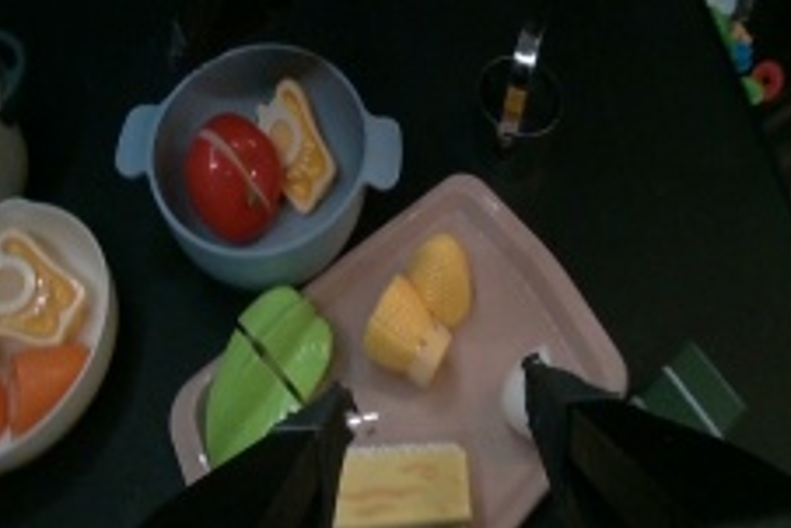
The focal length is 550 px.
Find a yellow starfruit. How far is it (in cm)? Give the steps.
Position in the image: (418, 305)
Edges: (375, 312), (445, 352)
Size in pixels = √((445 - 375)² + (352 - 312)²) = 81 px
Real size ≈ 4.3 cm
Depth = focal length × real size / size in pixels = 550 × 4.3 / 81 = 29.2 cm
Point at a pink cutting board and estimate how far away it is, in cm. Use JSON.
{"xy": [509, 281], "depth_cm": 35.9}
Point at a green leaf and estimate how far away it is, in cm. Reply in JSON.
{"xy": [274, 361], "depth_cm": 28.7}
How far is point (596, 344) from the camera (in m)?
0.34
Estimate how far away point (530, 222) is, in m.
0.38
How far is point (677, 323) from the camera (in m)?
0.36
